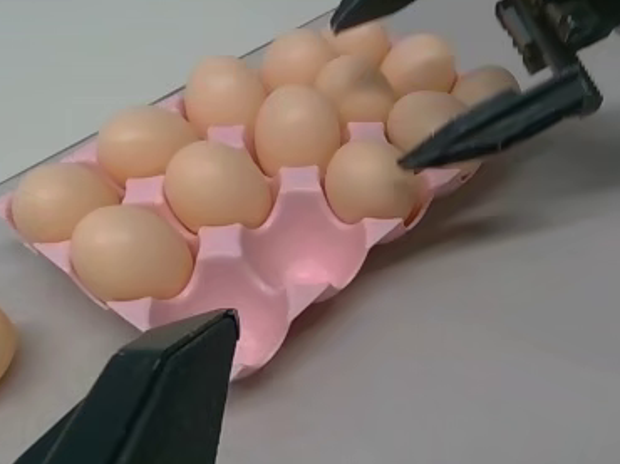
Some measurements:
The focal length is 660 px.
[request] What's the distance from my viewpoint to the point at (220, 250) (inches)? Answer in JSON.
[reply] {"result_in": 10.2}
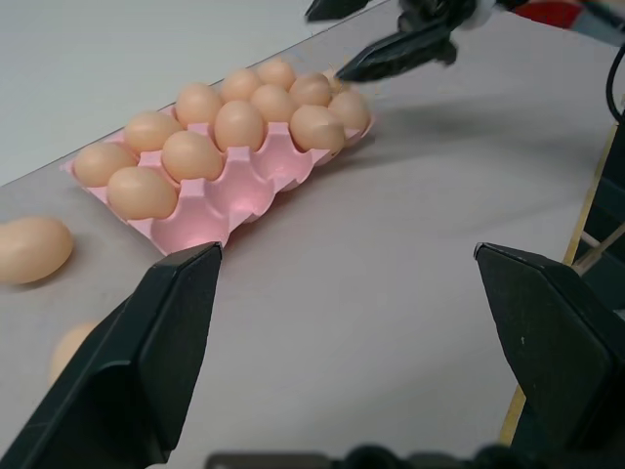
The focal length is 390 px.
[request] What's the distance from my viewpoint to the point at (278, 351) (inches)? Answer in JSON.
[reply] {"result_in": 9.0}
